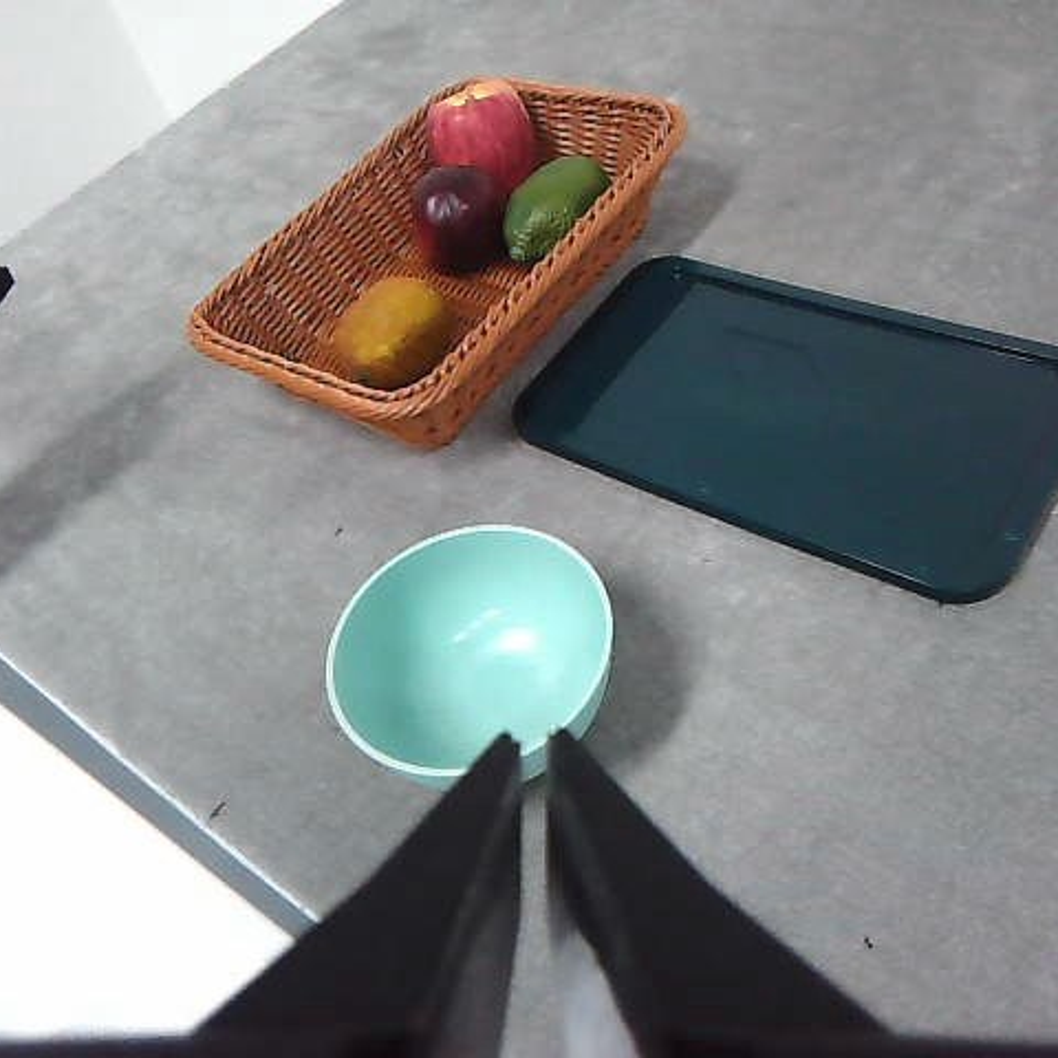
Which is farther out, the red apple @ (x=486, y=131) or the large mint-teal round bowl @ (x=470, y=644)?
The red apple
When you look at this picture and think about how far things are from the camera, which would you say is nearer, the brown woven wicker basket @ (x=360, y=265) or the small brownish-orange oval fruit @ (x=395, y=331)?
The small brownish-orange oval fruit
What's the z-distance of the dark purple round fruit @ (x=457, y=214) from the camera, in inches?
About 23.5 inches
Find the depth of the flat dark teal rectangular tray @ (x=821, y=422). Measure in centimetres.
About 50.3 centimetres
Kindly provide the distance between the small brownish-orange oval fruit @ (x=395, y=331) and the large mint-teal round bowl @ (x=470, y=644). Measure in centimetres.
About 19.3 centimetres
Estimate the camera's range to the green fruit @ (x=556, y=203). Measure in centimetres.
About 58.3 centimetres
